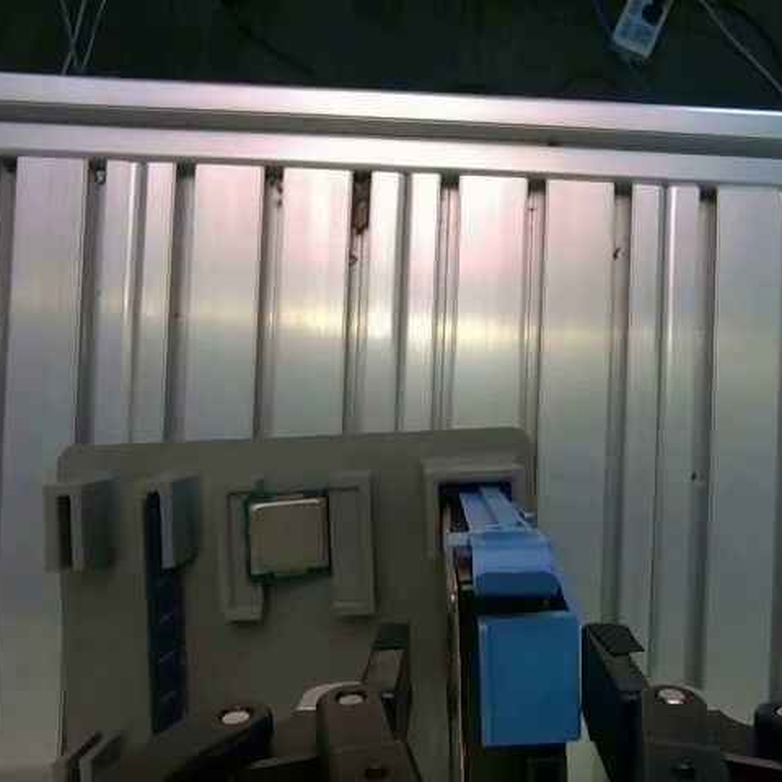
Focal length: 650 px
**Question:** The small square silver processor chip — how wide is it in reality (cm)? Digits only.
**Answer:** 3.2

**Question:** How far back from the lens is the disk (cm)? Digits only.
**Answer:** 13.1

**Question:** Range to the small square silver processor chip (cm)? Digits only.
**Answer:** 27.1

